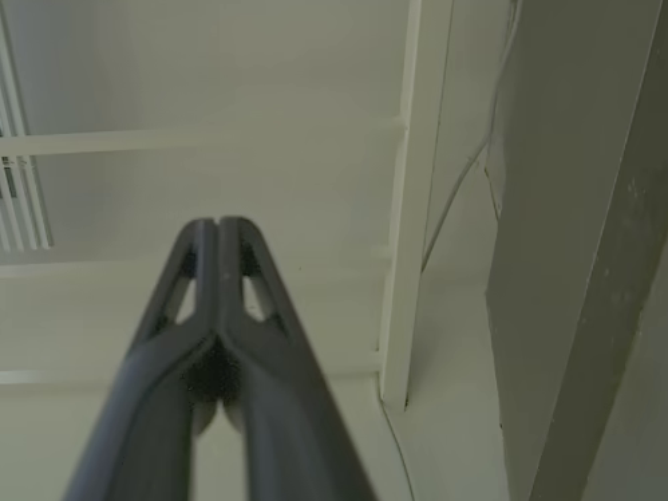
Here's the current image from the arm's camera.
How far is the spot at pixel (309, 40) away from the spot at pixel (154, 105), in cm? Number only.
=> 26.3
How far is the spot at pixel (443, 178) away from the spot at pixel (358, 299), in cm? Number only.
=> 23.8
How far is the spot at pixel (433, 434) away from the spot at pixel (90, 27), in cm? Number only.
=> 81.2
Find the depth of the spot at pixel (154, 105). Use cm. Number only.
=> 100.1
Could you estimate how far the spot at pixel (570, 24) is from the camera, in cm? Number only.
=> 79.0
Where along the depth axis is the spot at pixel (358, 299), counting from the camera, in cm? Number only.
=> 108.7
